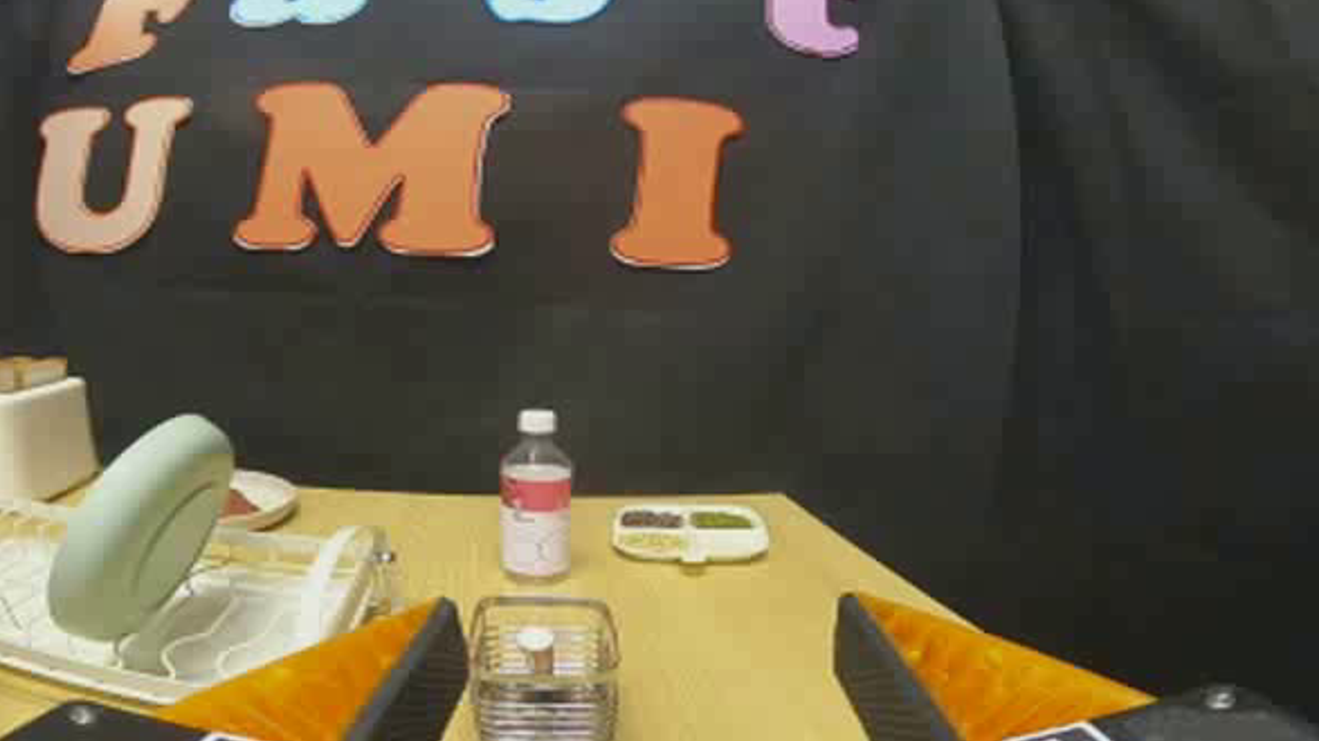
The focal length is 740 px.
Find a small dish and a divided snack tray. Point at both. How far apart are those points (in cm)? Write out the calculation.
Small dish: pixel (261, 497), depth ~ 72.6 cm
Divided snack tray: pixel (693, 531), depth ~ 70.7 cm
Gap in the image plane ~ 46.6 cm
Depth gap = 72.6 - 70.7 = 1.9 cm
Straight-line distance = sqrt(gap in the image plane**2 + depth gap**2) = sqrt(46.6**2 + 1.9**2) = 46.6 cm
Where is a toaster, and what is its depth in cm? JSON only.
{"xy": [16, 427], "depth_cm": 56.6}
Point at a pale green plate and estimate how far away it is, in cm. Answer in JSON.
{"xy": [138, 531], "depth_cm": 29.2}
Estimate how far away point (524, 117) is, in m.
0.906
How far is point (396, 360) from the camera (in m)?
0.885
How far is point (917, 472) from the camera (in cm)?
93.9
